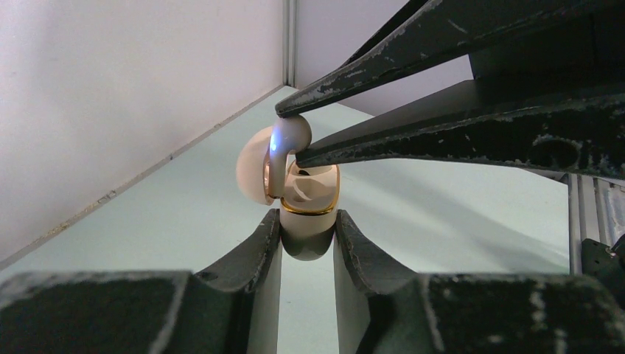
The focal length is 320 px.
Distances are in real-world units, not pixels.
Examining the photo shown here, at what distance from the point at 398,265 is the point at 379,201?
506mm

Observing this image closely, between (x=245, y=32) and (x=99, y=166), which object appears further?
(x=245, y=32)

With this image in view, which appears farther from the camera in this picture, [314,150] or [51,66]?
[51,66]

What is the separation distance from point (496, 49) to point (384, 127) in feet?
0.165

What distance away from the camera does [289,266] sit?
470mm

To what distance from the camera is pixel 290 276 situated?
1.503ft

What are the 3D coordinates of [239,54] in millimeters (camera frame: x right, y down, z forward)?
(-171, -278, 715)

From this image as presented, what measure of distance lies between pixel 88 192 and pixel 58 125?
0.126 m

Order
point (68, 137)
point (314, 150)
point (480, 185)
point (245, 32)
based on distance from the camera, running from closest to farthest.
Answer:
point (314, 150)
point (68, 137)
point (480, 185)
point (245, 32)

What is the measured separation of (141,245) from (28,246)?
16.7 centimetres

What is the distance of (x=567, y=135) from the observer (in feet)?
0.228

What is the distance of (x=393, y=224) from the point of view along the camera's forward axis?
543 mm

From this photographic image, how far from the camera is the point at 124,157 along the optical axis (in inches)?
22.28

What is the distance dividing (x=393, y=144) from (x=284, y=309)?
38.2 cm

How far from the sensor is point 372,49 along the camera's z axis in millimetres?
88

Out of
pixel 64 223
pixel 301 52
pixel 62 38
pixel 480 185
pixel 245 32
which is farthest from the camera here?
pixel 301 52

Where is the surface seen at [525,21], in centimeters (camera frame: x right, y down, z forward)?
(4.4, -3.2, 6.5)

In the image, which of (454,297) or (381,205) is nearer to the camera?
(454,297)

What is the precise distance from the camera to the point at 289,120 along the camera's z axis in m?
0.112

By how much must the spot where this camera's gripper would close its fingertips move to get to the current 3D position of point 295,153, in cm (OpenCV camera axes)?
(-0.5, -2.8, -3.2)

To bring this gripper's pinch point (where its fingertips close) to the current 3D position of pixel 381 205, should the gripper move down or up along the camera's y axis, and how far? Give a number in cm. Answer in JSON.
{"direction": "down", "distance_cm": 3.2}

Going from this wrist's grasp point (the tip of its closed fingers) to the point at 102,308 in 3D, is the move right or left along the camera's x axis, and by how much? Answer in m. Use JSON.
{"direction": "left", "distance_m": 0.020}

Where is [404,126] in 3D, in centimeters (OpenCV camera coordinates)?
(2.6, -1.5, 9.1)

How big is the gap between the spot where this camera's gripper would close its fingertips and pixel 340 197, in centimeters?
43.7

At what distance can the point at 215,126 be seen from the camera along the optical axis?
727 millimetres

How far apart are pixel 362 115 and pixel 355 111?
21 mm

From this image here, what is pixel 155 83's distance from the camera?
56.4 centimetres
